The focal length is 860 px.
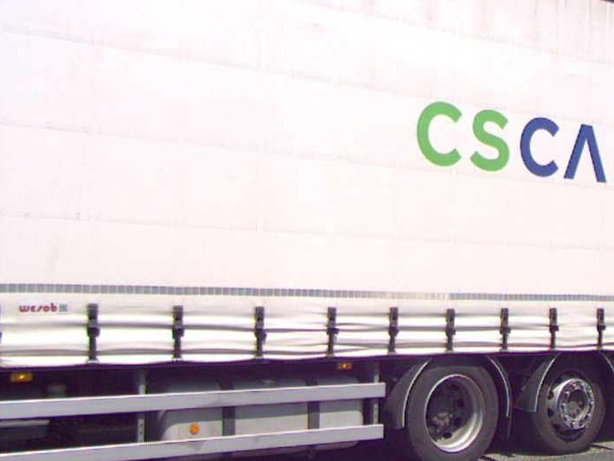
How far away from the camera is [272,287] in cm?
598

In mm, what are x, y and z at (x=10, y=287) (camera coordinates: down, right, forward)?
(327, -1743, 5230)

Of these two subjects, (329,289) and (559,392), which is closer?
(329,289)

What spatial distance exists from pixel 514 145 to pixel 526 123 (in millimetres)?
205

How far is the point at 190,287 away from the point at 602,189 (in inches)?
151

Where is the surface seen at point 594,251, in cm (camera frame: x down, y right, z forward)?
(17, 251, 735)

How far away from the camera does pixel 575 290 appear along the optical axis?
730cm

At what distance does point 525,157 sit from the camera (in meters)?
7.05

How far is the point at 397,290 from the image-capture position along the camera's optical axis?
254 inches

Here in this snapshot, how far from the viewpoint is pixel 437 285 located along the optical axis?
6.75 meters

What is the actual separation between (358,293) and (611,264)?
2.51 m

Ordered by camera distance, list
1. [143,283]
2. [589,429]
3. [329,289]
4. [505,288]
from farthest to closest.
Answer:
1. [589,429]
2. [505,288]
3. [329,289]
4. [143,283]

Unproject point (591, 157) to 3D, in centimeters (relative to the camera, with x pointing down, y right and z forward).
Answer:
(-61, 246, 734)

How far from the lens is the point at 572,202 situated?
725cm

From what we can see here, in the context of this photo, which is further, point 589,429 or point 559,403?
point 589,429

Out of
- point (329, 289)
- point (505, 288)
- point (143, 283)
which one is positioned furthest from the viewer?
point (505, 288)

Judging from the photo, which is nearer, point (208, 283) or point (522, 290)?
point (208, 283)

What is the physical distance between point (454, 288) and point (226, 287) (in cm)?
192

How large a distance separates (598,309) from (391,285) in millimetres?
2181

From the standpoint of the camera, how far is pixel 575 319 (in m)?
7.26

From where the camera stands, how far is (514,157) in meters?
6.94

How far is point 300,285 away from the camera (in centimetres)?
607

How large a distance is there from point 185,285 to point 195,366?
0.55 m
